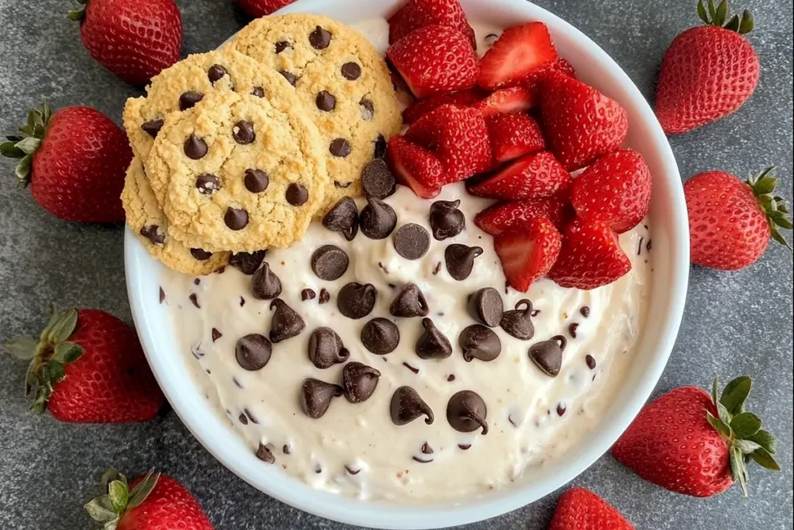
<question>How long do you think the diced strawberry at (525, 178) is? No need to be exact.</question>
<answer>1 in</answer>
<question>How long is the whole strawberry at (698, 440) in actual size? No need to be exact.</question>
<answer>2 in</answer>
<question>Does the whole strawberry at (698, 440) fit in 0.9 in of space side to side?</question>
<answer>no</answer>
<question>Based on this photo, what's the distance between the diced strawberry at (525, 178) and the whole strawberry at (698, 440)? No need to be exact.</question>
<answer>4 in</answer>
